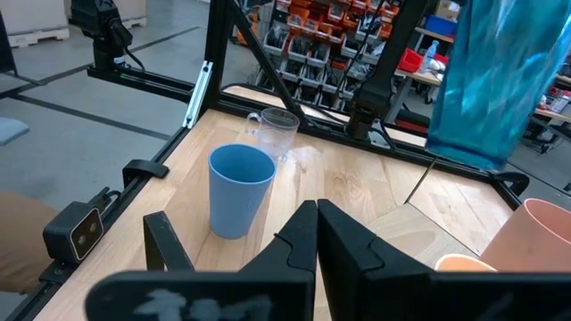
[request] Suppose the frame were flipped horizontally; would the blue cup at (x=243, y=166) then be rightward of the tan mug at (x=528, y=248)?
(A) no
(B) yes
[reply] (B)
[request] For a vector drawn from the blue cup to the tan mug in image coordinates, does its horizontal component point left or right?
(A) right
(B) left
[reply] (A)
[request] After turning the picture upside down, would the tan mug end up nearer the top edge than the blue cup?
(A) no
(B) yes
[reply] (B)
